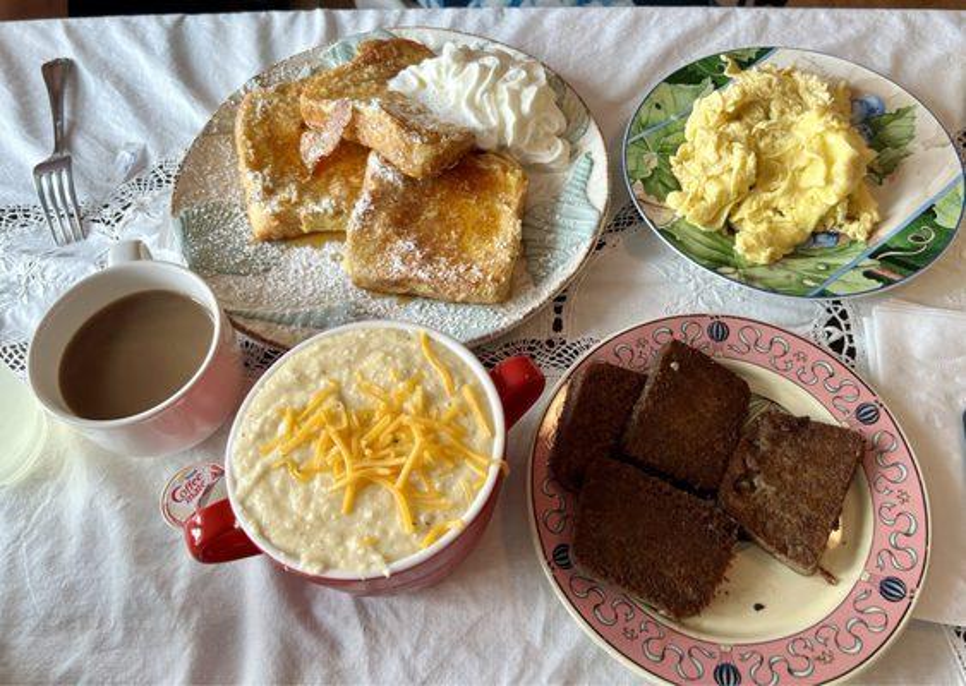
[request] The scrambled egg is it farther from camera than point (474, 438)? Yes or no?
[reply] Yes
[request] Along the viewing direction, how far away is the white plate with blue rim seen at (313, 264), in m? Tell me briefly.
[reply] 0.634 m.
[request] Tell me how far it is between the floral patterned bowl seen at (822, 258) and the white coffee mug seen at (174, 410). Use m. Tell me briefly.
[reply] About 0.369 m, straight-line.
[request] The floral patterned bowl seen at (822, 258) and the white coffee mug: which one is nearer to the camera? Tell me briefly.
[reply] The white coffee mug, it seems.
